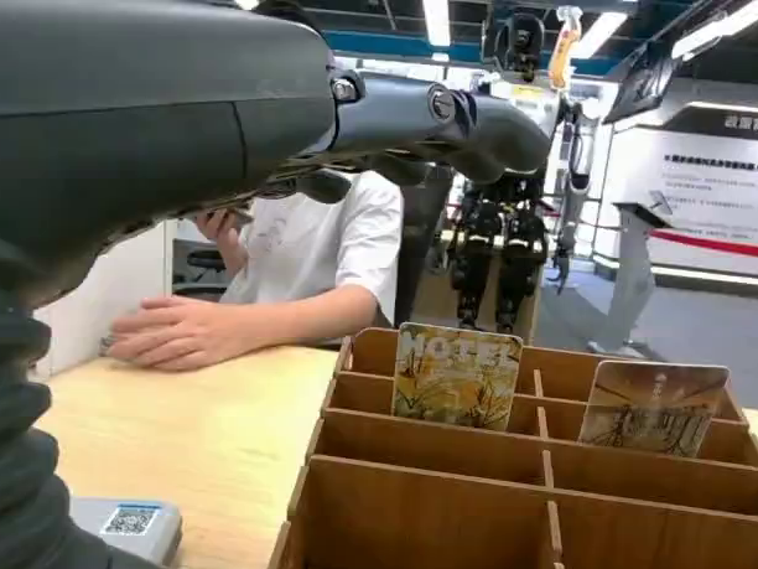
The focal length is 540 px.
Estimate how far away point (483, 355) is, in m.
0.240
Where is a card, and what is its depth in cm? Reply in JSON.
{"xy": [453, 365], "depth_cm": 24.3}
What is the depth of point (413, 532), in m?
0.227
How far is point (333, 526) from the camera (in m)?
0.229
